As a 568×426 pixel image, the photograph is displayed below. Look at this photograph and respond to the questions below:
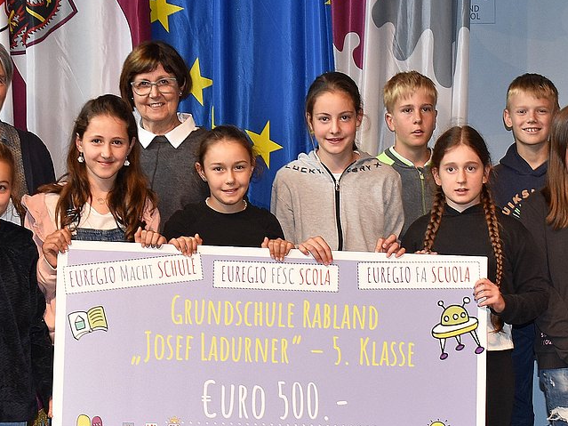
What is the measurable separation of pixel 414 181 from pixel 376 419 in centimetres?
88

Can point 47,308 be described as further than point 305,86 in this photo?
No

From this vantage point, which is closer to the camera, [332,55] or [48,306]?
[48,306]

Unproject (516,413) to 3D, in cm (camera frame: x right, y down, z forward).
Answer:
(82, 71, 389)

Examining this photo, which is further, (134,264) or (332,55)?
(332,55)

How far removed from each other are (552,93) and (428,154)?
0.49 m

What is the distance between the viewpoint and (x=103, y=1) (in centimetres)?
413

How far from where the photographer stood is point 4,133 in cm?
372

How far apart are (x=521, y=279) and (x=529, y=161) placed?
62 centimetres

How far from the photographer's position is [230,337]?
3.29 metres

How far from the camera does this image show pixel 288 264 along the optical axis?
3.30m

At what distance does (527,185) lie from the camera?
3.81 m

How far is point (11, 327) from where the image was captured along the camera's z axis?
3.18m

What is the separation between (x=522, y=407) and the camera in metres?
3.92

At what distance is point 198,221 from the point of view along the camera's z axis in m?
3.40

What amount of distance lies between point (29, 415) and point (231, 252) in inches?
29.6

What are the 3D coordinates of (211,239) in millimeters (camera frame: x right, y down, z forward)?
(-224, 82, 3374)

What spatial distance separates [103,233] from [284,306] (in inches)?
23.6

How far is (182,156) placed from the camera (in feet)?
12.1

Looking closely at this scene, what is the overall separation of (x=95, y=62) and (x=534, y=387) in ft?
7.57

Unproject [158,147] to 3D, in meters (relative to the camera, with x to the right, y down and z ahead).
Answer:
(-0.43, -0.22, 3.73)
